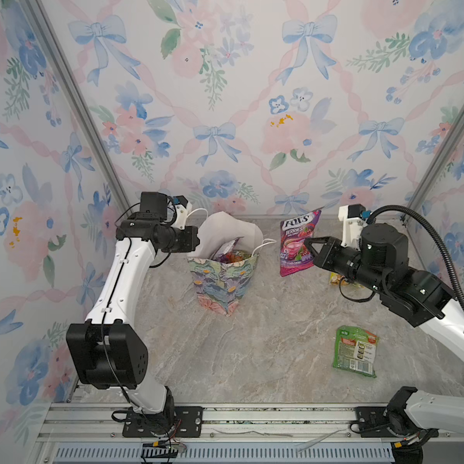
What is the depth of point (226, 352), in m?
0.879
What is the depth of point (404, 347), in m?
0.883
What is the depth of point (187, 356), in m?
0.866
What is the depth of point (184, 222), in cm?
74.3
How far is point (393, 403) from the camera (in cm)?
69.0
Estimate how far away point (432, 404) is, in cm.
59.6
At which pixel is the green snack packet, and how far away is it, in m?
(356, 348), 0.874 m
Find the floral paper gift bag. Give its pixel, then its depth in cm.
(222, 285), 82.5 cm
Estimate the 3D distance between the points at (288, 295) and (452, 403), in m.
0.534
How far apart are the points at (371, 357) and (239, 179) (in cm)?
77.0
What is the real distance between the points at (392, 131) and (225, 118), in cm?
56.6
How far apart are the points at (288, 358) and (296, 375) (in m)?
0.053
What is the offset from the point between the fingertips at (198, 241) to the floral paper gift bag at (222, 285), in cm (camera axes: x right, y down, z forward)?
7.1, 12.4, -1.2
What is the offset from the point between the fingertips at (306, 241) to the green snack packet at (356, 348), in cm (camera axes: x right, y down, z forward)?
19.1, 32.2, 20.7
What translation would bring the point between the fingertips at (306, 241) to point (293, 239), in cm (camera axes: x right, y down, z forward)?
-2.4, -0.6, 3.7
